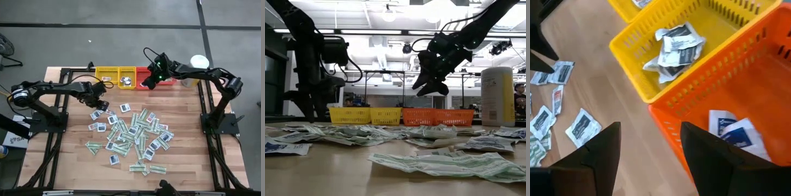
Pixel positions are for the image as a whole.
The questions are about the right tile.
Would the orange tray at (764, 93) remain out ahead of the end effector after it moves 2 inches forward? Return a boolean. true
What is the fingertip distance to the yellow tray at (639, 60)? 17.1 centimetres
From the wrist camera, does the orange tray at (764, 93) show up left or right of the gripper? right
